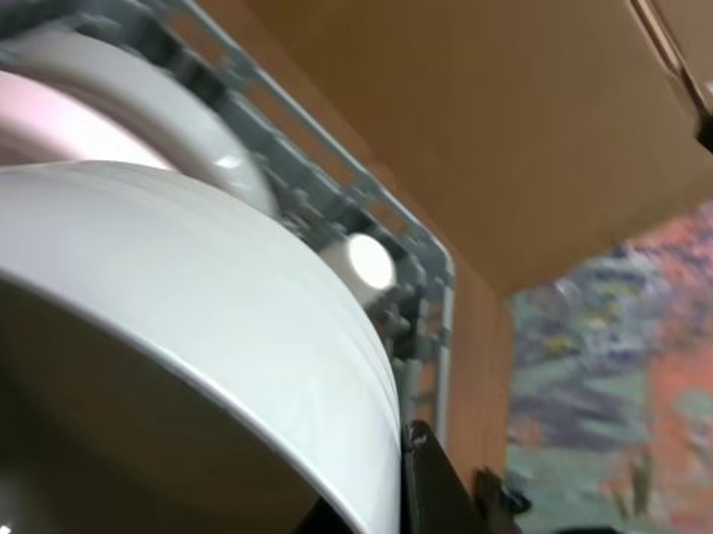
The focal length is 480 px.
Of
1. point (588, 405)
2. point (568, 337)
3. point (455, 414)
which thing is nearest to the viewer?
point (455, 414)

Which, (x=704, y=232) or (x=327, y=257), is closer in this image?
(x=327, y=257)

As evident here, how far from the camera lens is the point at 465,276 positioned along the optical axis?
34.73 inches

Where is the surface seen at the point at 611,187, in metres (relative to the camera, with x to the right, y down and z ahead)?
(0.420, -0.131, 0.760)

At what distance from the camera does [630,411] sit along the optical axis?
100.2 centimetres

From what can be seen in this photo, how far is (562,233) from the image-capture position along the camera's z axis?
0.830 meters

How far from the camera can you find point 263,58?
29.36 inches

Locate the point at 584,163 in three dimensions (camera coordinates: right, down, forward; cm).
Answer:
(37.0, -16.8, 75.3)

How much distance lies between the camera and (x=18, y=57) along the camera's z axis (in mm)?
255

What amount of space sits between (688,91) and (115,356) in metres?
0.806

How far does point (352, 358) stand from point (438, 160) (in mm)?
788

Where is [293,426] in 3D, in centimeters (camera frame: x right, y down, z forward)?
(-0.8, 2.0, 6.1)

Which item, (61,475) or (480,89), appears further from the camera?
(480,89)

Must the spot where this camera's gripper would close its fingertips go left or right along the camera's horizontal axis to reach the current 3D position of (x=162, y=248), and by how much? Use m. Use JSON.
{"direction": "left", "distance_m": 0.034}

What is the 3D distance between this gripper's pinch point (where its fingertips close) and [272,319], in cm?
4.0

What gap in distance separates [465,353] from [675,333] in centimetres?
46.0

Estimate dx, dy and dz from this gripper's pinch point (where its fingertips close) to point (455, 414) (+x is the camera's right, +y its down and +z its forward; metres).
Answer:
(0.128, 0.166, 0.550)

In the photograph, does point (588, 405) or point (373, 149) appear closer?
point (373, 149)

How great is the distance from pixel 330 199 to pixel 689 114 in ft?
1.792

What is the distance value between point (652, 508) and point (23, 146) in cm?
141.9

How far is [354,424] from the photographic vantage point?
7.1cm

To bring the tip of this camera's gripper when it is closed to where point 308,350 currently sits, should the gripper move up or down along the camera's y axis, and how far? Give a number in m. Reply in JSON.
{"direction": "up", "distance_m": 0.022}

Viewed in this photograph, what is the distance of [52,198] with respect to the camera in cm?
7.0

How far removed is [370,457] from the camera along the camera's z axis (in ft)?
0.235

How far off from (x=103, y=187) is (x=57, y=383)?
7.0cm

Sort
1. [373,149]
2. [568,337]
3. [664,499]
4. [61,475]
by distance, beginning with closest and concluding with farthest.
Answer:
[61,475] → [373,149] → [568,337] → [664,499]

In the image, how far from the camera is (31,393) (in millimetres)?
123
